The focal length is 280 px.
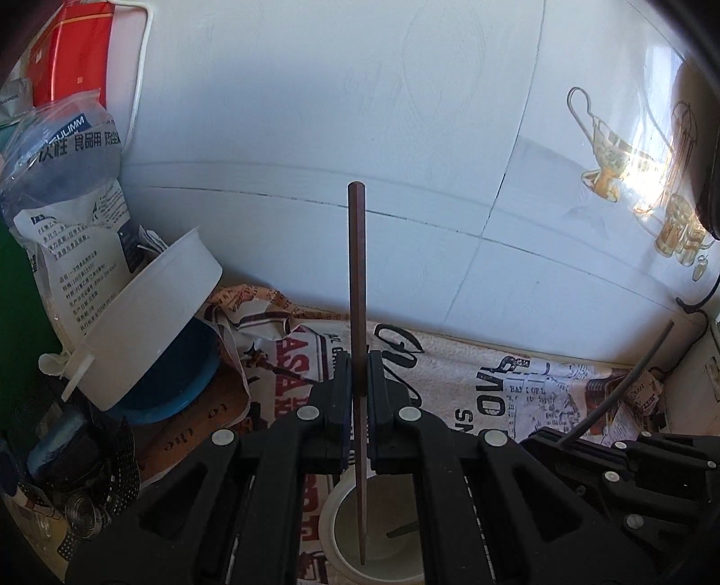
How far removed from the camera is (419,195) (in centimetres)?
20.8

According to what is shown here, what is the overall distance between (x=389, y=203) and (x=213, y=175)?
167 mm

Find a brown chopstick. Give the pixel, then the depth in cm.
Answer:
[357,270], 11.6 cm

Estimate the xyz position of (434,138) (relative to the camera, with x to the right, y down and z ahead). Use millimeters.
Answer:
(53, -111, 176)

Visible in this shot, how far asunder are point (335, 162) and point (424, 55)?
0.359 feet

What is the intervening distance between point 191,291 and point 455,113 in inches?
8.79

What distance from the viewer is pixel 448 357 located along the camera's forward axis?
0.272 metres

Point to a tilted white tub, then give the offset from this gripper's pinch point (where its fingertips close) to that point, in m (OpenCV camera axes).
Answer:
[149,315], offset (-0.128, -0.019, 0.001)

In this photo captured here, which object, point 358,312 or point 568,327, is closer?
point 358,312

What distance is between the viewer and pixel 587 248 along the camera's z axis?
0.200 meters

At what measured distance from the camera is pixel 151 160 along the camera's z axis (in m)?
0.209

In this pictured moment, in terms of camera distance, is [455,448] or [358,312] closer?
[455,448]

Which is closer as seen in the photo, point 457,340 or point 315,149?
point 315,149

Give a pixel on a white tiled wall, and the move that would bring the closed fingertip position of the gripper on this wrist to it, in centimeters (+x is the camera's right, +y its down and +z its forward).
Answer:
[315, 135], offset (-3.5, -15.4, 5.7)

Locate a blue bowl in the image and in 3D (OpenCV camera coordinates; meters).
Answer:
(180,374), at (-0.164, 0.077, 0.205)

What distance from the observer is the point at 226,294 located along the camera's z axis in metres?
0.209

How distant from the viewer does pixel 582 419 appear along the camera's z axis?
265 millimetres

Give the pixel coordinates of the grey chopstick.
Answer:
[627, 382]

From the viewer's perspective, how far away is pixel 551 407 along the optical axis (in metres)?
0.282

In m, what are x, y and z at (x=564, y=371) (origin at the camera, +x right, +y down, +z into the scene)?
(0.255, 0.102, 0.266)

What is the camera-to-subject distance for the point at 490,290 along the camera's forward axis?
9.99 inches

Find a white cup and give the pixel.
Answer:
[342,531]

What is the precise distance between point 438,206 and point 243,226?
7.19 inches
